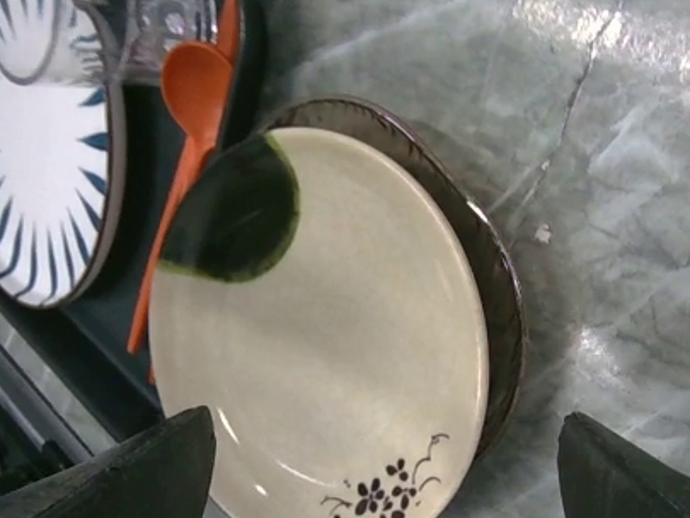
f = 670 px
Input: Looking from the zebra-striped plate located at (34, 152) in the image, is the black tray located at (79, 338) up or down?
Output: down
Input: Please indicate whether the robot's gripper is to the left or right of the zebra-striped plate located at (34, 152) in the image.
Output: right
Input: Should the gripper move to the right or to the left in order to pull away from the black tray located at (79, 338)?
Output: right
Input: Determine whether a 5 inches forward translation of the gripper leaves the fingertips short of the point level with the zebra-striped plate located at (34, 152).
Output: yes
